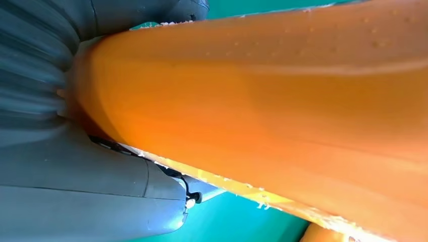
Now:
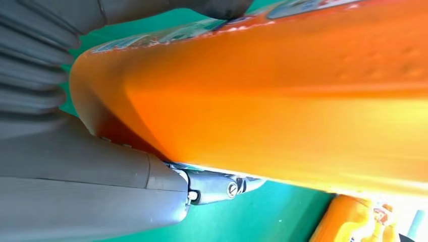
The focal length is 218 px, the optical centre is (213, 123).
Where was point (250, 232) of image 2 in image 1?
out of view
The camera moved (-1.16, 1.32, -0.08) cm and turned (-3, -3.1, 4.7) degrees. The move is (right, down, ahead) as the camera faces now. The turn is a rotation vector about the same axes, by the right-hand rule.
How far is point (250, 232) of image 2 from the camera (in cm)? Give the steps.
Same point in image 1: out of view, so can't triangulate
Depth ≈ 29.9 cm
